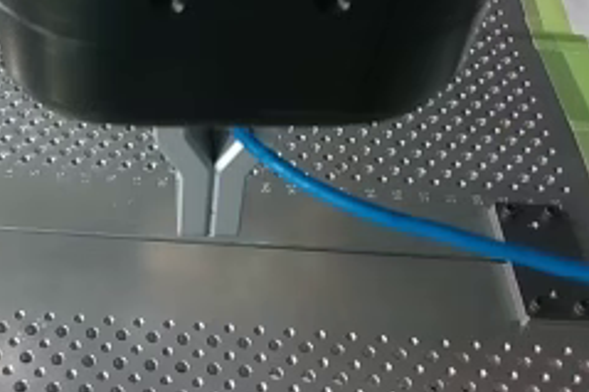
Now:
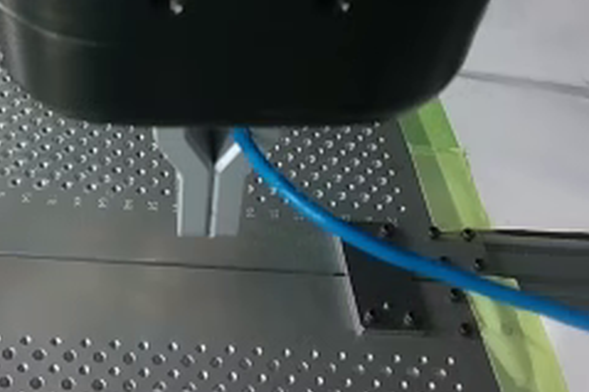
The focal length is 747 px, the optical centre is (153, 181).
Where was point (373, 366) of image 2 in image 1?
[541, 358]
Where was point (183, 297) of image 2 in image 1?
[329, 282]
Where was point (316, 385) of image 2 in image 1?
[479, 378]
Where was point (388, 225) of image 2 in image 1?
[552, 207]
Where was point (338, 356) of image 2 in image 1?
[503, 347]
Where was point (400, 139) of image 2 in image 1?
[560, 115]
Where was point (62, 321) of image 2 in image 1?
[205, 306]
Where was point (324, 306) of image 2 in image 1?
[483, 294]
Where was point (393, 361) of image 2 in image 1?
[563, 353]
